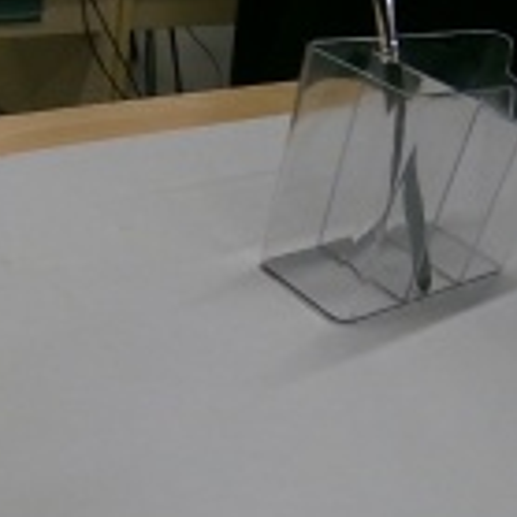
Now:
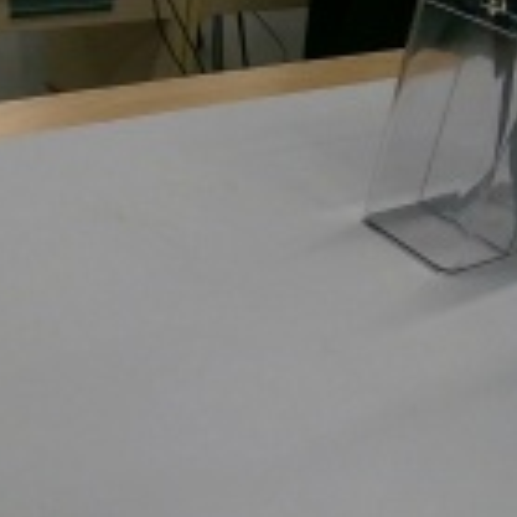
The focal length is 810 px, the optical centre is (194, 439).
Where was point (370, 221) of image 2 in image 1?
[266, 266]
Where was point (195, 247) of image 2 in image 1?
[82, 290]
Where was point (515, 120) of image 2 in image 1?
[407, 162]
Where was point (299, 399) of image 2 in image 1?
[178, 461]
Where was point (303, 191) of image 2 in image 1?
[202, 229]
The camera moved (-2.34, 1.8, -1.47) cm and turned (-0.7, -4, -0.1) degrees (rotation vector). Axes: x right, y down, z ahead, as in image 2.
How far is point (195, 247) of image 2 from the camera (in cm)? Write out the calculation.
Match in image 1: (82, 290)
Lens distortion: small
With the camera's turn undone = (82, 290) rotated by (0.7, 4, 0.1) degrees = (139, 281)
Parallax in x = 139 − 195 = -56 px
Pixels from centre = 139 − 194 = -55 px
Depth = (focal length × move right − pixels from centre × move ahead) ÷ parallax = (810 × (-2.34) − (-55) × (-1.47)) ÷ (-56) = (-1895.4 − 80.85) ÷ (-56) = -1976.25 ÷ (-56) = 35.3 cm
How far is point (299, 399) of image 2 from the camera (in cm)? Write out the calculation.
Match in image 1: (178, 461)
Lens distortion: small
With the camera's turn undone = (178, 461) rotated by (0.7, 4, 0.1) degrees = (235, 451)
Parallax in x = 235 − 299 = -64 px
Pixels from centre = 235 − 194 = 41 px
Depth = (focal length × move right − pixels from centre × move ahead) ÷ parallax = (810 × (-2.34) − 41 × (-1.47)) ÷ (-64) = (-1895.4 − (-60.27)) ÷ (-64) = -1835.13 ÷ (-64) = 28.7 cm
